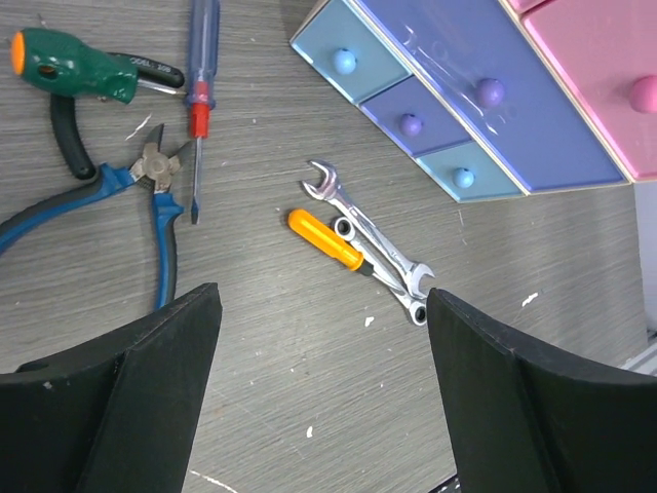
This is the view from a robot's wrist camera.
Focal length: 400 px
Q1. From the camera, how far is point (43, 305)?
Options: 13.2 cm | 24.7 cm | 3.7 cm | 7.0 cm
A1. 24.7 cm

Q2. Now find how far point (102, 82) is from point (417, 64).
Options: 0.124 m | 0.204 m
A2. 0.204 m

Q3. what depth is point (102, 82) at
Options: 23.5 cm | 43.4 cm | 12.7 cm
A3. 23.5 cm

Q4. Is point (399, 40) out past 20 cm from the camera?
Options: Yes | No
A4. Yes

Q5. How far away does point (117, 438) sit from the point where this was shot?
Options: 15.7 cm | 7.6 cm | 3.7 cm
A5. 7.6 cm

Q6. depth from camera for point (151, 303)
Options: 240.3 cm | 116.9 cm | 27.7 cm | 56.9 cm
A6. 27.7 cm

